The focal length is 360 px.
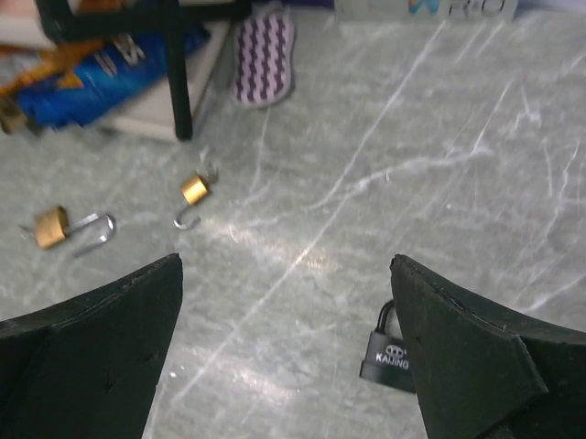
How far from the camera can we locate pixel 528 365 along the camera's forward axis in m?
0.059

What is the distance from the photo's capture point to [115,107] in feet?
1.746

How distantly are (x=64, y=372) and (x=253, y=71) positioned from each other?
19.45 inches

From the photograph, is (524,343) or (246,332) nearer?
(524,343)

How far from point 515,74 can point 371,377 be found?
383 millimetres

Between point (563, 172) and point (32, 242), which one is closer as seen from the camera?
point (563, 172)

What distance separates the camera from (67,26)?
328 millimetres

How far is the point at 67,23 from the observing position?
1.073ft

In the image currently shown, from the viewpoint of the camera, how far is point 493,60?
434 millimetres

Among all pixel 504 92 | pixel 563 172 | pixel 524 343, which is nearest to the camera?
pixel 524 343

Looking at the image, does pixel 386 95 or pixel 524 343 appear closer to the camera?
pixel 524 343

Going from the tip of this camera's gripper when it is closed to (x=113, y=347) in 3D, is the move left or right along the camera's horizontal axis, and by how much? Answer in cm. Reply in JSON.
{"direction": "left", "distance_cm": 4.4}

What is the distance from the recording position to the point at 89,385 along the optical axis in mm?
84

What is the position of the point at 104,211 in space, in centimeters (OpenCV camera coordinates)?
(-29.4, -0.9, 54.0)

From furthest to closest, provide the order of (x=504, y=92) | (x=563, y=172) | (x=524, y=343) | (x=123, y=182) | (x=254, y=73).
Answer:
(x=123, y=182), (x=254, y=73), (x=504, y=92), (x=563, y=172), (x=524, y=343)

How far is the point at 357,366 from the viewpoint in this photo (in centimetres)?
38.8

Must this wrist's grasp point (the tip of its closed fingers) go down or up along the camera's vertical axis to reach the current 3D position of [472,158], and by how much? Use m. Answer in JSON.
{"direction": "up", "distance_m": 0.086}

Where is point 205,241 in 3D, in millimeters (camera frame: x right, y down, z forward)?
(-125, 32, 479)

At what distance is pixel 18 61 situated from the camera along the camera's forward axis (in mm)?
559

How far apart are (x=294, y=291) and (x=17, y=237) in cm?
47.7

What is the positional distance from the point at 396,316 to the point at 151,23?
42.5 centimetres

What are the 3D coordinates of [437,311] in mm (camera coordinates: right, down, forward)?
(38, 26, 99)

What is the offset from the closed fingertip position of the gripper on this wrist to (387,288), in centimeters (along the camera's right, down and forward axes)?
(10.3, 6.0, 25.1)

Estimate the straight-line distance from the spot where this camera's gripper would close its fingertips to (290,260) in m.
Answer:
0.293

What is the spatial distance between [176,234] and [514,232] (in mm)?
414

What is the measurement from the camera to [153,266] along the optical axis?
0.126 meters

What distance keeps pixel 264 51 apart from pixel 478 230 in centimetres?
37.0
